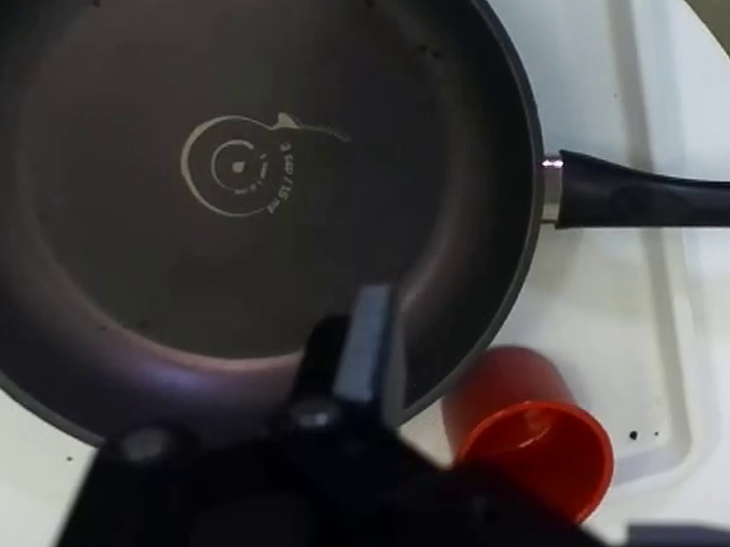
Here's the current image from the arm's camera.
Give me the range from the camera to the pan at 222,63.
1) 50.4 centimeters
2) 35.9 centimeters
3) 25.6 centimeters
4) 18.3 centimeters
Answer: 1
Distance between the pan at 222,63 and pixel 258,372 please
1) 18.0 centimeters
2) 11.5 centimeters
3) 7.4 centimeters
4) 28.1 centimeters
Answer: 1
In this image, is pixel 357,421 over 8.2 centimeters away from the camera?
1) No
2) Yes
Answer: 2
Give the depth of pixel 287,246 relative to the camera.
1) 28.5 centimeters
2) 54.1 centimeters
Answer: 2
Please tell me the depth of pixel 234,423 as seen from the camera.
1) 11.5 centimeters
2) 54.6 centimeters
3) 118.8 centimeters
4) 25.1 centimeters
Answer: 2
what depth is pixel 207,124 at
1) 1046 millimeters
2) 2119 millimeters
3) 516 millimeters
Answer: 3
